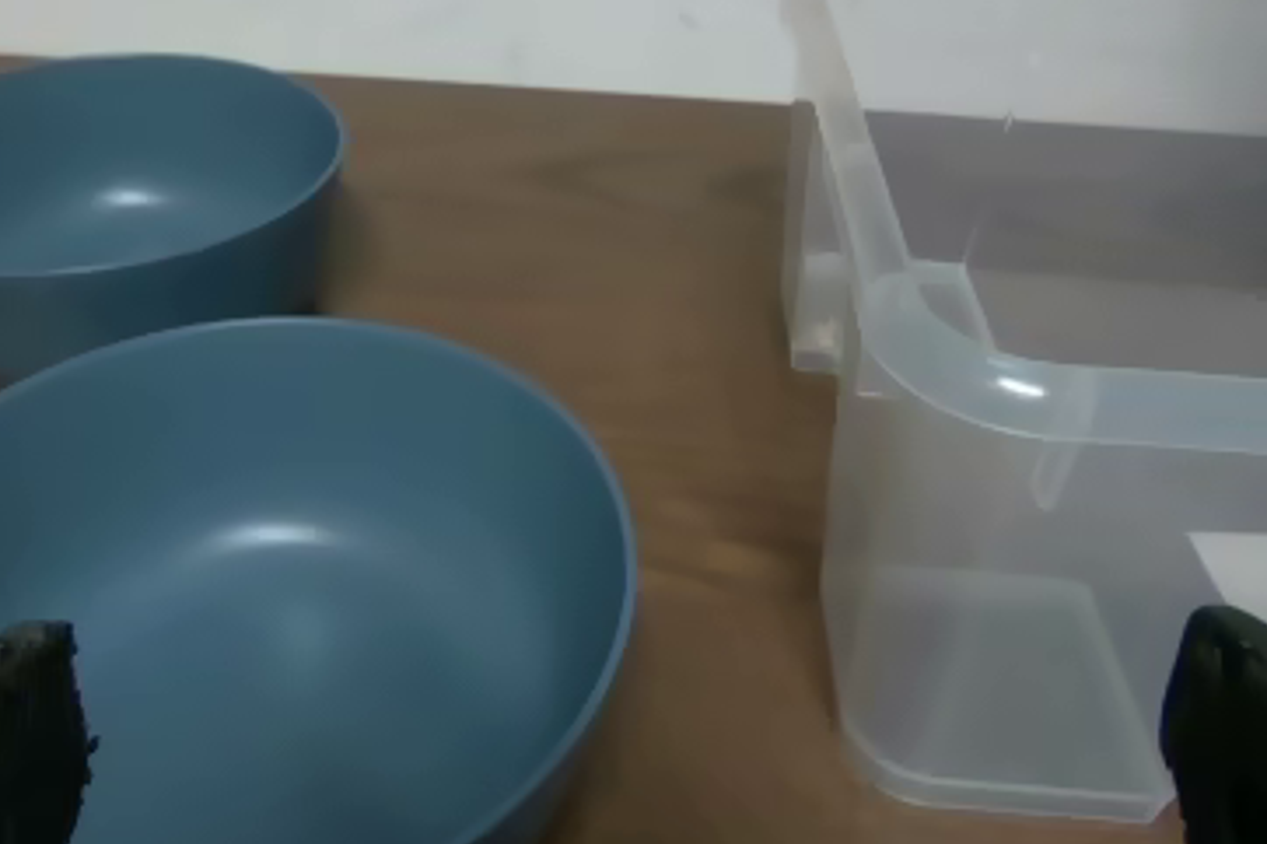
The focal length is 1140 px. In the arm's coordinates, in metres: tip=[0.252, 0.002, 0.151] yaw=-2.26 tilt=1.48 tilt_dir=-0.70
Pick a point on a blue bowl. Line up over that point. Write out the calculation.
Blue bowl: at (78, 204)
Spot straight below the gripper: below the picture
Gap right in the picture ≈ -0.201 m
Gap up in the picture ≈ 0.343 m
Picture right, in the arm's axes = (cos(yaw), sin(yaw)) = (cos(-2.26), sin(-2.26)) = (-0.636, -0.772)
Picture up, in the arm's axes = (-sin(yaw), cos(yaw)) = (0.772, -0.636)
Move = gap right * picture right + gap up * picture up = -0.201 * (-0.636, -0.772) + 0.343 * (0.772, -0.636) = (0.393, -0.063) m
Goal = tip + move = (0.252, 0.002) + (0.393, -0.063) = (0.645, -0.061) m
Distance to move = sqrt(0.393^2 + (-0.063)^2) = 0.398 m
Lined up before the move (within 0.02 m)? 0.398 >= 0.02, so no
